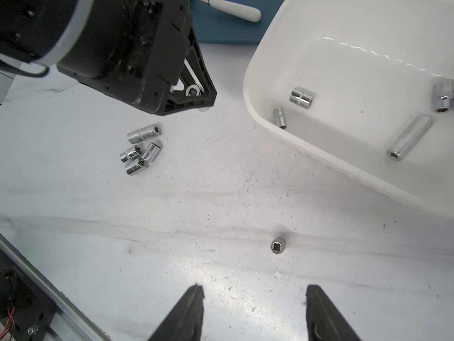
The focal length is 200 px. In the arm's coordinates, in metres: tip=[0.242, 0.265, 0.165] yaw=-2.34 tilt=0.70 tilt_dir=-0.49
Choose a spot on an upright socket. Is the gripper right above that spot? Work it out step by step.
Upright socket: pixel (276, 246)
Where the gripper would land: (285, 254)
Gap right in the picture: about -0.008 m
Gap up in the picture: about 0.010 m
Picture right, in the arm's axes = (cos(yaw), sin(yaw)) = (cos(-2.34), sin(-2.34)) = (-0.696, -0.718)
Picture up, in the arm's axes = (-sin(yaw), cos(yaw)) = (0.718, -0.696)
Move = gap right * picture right + gap up * picture up = -0.008 * (-0.696, -0.718) + 0.010 * (0.718, -0.696) = (0.013, -0.001) m
Target = tip + move = (0.242, 0.265) + (0.013, -0.001) = (0.255, 0.264) m
Length of the move = sqrt(0.013^2 + (-0.001)^2) = 0.013 m
Lined up (within 0.02 m)? 0.013 < 0.02, so yes
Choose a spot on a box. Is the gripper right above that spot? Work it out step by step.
Box: pixel (351, 90)
Where the gripper would land: (285, 254)
Gap right in the picture: about 0.086 m
Gap up in the picture: about 0.182 m
Picture right, in the arm's axes = (cos(yaw), sin(yaw)) = (cos(-2.34), sin(-2.34)) = (-0.696, -0.718)
Picture up, in the arm's axes = (-sin(yaw), cos(yaw)) = (0.718, -0.696)
Move = gap right * picture right + gap up * picture up = 0.086 * (-0.696, -0.718) + 0.182 * (0.718, -0.696) = (0.071, -0.188) m
Target = tip + move = (0.242, 0.265) + (0.071, -0.188) = (0.313, 0.077) m
Length of the move = sqrt(0.071^2 + (-0.188)^2) = 0.201 m
Lined up (within 0.02 m)? 0.201 >= 0.02, so no
